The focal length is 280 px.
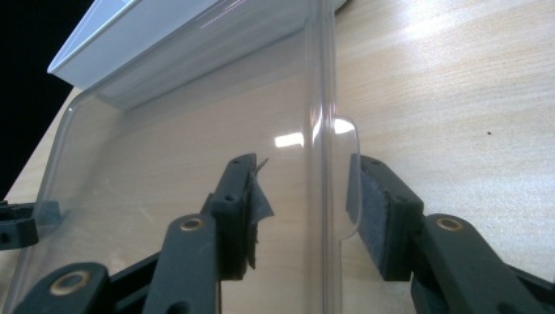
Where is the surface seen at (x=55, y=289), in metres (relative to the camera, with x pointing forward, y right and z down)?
(0.053, -0.041, 0.025)

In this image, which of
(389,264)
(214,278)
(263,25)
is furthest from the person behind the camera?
(263,25)

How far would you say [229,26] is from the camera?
21.5 cm

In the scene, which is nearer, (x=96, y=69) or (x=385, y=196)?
(x=385, y=196)

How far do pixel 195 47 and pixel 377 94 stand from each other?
0.160 meters

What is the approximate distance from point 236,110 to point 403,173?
0.431ft

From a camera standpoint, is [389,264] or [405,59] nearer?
[389,264]

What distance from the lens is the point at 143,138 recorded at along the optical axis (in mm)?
284

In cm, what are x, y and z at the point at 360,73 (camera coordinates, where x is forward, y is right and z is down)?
(16.2, 4.8, -4.8)

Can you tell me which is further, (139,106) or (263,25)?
(139,106)

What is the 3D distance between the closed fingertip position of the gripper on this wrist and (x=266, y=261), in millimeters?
54

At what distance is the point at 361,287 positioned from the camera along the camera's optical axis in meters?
0.095

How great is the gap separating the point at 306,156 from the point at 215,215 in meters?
0.094

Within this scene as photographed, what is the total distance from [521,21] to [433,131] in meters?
0.060

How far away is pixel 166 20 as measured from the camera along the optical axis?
0.216 metres

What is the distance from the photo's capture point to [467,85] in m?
0.125

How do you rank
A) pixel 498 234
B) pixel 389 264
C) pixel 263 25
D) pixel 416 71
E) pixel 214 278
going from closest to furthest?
pixel 214 278
pixel 389 264
pixel 498 234
pixel 416 71
pixel 263 25

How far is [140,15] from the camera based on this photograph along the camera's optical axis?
0.212 meters

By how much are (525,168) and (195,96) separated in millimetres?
230

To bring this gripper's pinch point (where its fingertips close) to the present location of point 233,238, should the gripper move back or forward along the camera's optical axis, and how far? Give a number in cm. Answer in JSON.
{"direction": "back", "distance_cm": 3.7}

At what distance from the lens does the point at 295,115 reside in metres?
0.178

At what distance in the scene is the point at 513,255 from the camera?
0.094 meters

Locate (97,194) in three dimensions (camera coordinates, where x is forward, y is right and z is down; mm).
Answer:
(298, -189, 39)

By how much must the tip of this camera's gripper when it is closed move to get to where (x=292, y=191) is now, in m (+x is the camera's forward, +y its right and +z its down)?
(0.043, 0.000, 0.010)

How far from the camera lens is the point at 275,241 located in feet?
0.473

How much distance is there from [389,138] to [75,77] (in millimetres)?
300

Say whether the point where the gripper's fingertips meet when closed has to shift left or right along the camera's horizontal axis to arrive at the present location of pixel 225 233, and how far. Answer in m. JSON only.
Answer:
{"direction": "left", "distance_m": 0.022}
